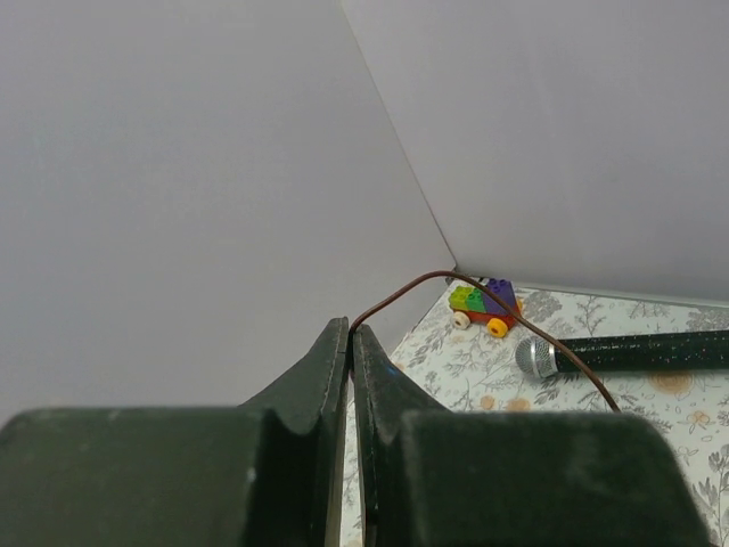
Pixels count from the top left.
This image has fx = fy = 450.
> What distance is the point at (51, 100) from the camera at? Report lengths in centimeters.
Close to 41 centimeters.
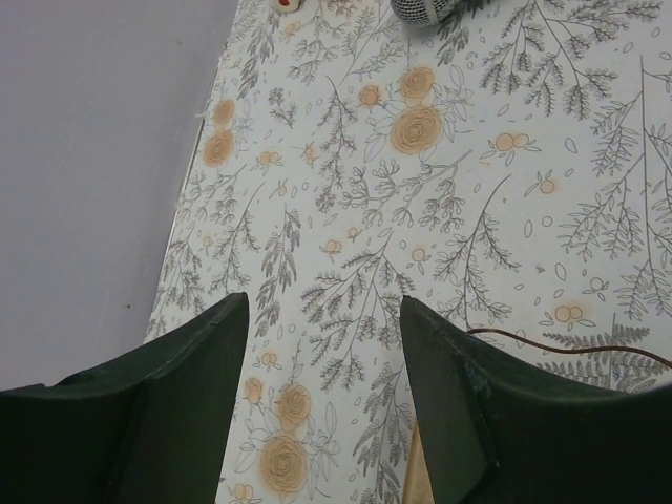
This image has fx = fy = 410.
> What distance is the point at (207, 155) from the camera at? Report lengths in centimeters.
Close to 41 centimeters.
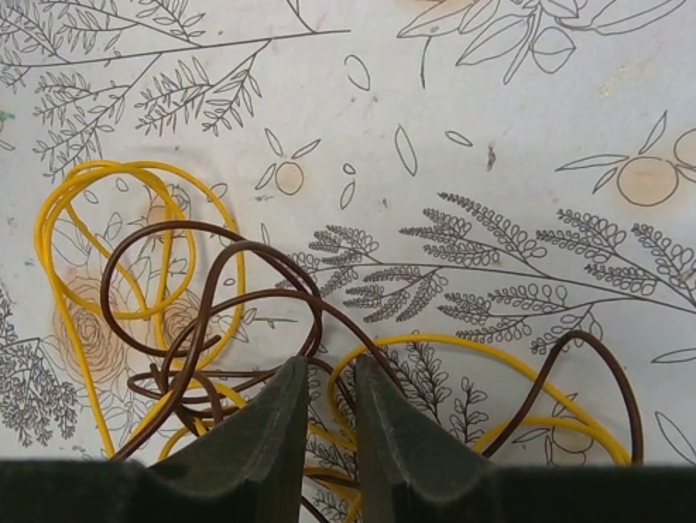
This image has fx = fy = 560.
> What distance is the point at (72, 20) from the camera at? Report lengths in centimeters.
Close to 19 centimeters.
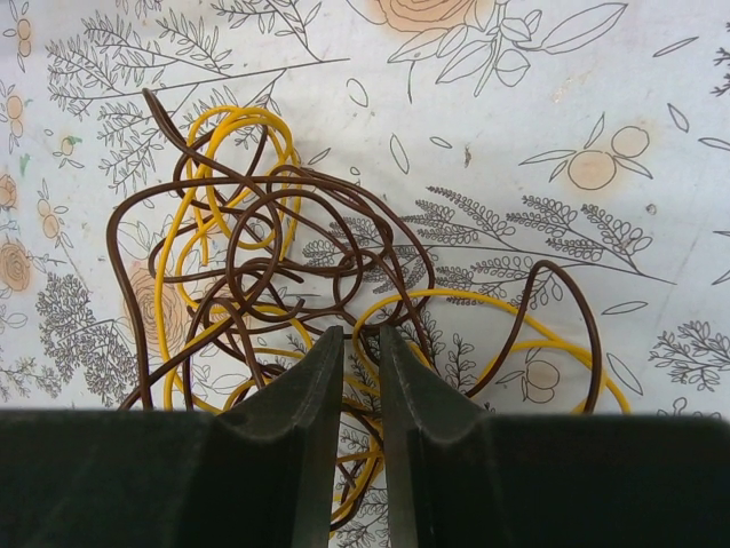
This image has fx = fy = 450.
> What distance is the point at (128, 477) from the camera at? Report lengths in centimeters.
Close to 3 centimeters.
